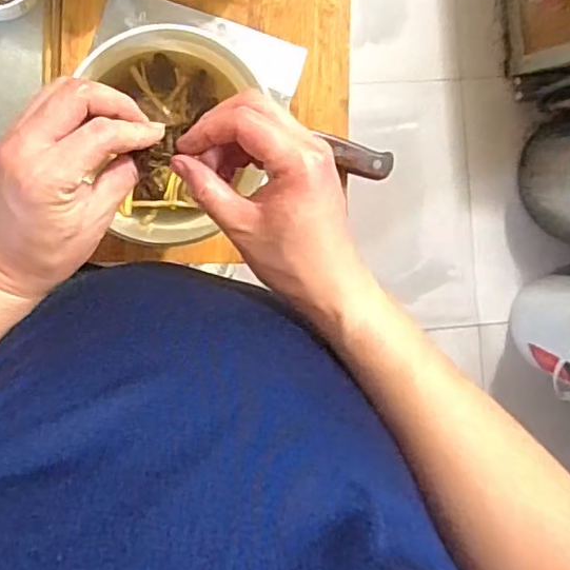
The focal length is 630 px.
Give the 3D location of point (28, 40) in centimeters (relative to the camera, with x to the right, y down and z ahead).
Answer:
(-26.3, -25.0, 58.3)

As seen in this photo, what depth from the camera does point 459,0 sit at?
4.960 ft

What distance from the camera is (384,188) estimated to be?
64.84 inches

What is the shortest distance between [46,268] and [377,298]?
0.200 meters

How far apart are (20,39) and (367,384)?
473mm

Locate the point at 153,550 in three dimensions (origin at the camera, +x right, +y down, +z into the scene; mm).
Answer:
(-48, 89, 237)

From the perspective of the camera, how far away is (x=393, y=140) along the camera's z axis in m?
1.596

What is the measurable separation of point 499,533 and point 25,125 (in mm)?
339

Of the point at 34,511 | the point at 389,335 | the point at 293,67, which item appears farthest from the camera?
the point at 293,67

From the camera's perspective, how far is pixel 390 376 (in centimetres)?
39.3

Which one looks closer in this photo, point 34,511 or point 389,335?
point 34,511

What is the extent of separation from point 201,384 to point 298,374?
0.065 meters

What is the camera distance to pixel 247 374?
1.084 ft

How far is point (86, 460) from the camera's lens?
260mm

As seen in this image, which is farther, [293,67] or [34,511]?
[293,67]

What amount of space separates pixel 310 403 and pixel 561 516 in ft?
0.495

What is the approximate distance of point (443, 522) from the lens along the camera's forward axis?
1.302 feet

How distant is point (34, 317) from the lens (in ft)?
1.298

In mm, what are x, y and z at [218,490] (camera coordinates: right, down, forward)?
(-29, 78, 269)

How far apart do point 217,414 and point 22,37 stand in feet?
1.566

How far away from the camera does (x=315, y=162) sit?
0.360 meters

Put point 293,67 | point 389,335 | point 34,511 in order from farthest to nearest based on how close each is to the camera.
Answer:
point 293,67
point 389,335
point 34,511
